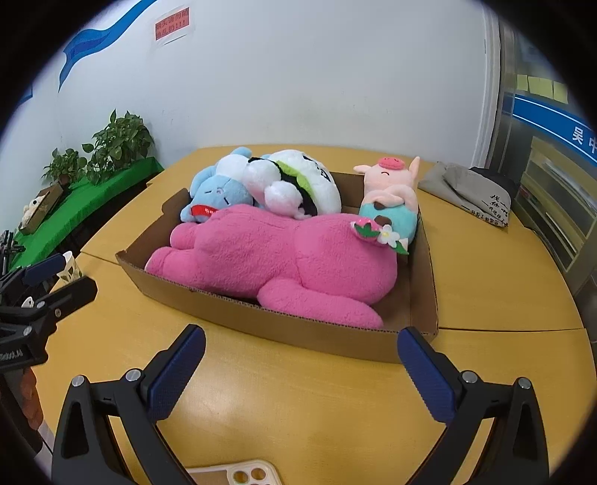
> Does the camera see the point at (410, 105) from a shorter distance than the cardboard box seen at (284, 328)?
Nope
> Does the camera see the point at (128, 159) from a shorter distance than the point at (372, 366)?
Nope
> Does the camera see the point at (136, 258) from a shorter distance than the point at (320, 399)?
Nope
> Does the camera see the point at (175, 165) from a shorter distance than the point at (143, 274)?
Nope
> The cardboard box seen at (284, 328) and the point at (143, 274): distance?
207mm
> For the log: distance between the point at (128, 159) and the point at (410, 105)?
1413mm
